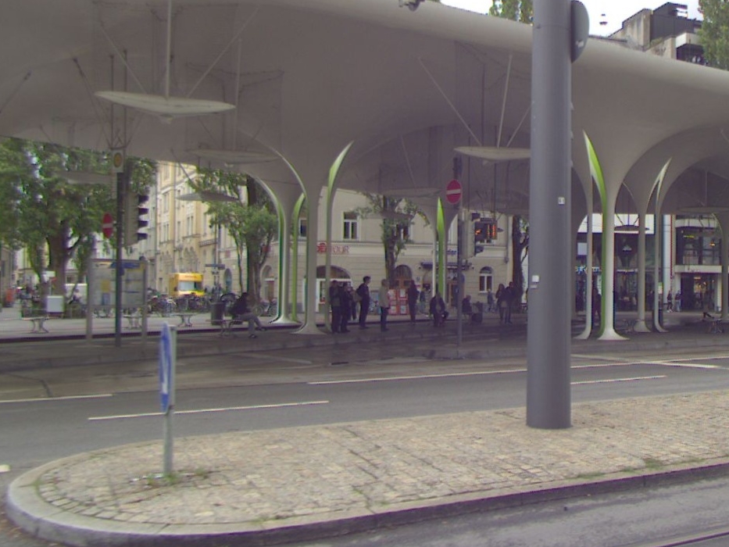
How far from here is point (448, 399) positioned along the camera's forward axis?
9322mm

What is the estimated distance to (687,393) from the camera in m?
8.30

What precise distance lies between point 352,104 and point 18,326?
13189 millimetres

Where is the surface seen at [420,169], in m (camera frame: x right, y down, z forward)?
(2.95, -5.19, 39.84)

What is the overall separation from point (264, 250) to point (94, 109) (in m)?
23.2

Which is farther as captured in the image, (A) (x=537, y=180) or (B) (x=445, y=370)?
(B) (x=445, y=370)

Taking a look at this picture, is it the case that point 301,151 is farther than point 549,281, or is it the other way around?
point 301,151

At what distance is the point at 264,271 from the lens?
58.4 metres

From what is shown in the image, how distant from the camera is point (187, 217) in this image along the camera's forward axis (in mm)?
82514

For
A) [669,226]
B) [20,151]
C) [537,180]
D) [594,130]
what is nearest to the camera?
[537,180]

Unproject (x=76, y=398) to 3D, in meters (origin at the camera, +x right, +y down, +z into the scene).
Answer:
(-3.61, 1.53, 10.57)

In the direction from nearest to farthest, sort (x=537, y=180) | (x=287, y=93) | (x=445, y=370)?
(x=537, y=180) → (x=445, y=370) → (x=287, y=93)

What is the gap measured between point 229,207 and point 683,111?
31.6m

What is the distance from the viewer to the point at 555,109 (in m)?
6.90

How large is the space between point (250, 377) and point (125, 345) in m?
5.55

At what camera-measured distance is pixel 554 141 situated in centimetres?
689

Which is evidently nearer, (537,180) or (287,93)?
(537,180)

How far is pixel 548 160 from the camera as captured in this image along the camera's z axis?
22.4ft

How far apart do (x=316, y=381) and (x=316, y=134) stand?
13.0 m

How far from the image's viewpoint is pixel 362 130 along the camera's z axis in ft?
79.0

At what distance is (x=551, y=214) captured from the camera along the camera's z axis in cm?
686

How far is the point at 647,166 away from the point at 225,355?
55.4ft

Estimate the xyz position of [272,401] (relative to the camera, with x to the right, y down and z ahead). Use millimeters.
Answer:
(-1072, 1479, 9602)
